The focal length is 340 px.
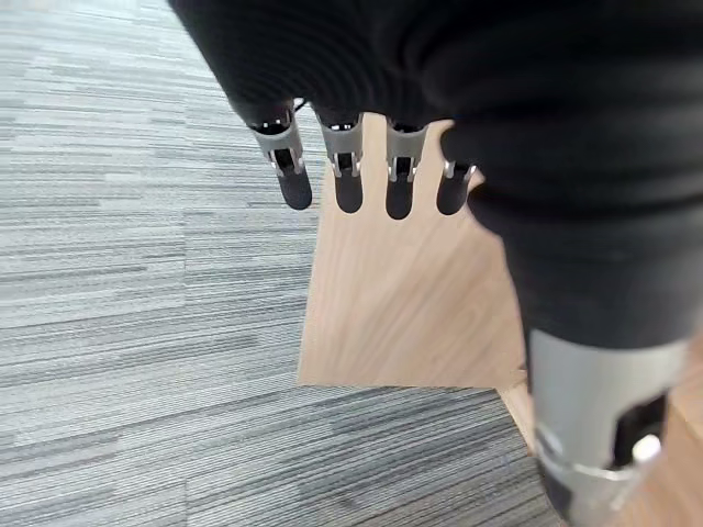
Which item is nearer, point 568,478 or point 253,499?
point 568,478

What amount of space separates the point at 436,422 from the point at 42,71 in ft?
4.797

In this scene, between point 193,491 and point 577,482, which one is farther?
point 193,491

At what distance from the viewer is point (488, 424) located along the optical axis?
0.632 metres

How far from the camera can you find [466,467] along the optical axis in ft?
1.865

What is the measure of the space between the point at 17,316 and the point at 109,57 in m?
1.078

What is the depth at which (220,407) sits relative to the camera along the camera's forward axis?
536mm

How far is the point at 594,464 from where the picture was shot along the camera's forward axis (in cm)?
7.4

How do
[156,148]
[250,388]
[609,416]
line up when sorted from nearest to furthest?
[609,416]
[250,388]
[156,148]

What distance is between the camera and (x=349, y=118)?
13.6 centimetres

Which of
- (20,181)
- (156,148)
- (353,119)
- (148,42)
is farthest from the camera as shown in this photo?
(148,42)

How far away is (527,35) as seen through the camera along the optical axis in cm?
4.4

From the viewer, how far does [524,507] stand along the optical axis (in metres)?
0.548

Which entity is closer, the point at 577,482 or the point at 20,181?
the point at 577,482

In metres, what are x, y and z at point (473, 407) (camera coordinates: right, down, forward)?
(0.215, 0.233, 0.647)

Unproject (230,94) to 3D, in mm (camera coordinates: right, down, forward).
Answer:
(-33, -48, 87)

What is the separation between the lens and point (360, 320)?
44.4 centimetres

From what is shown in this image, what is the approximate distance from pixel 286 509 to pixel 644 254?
1.765 feet

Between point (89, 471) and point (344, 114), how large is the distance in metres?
0.560

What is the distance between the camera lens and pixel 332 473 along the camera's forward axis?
511 mm

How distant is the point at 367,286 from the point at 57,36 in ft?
5.231

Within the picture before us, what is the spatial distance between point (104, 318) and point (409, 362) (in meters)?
0.520

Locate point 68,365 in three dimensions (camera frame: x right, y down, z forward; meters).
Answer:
(-0.444, 0.124, 0.527)
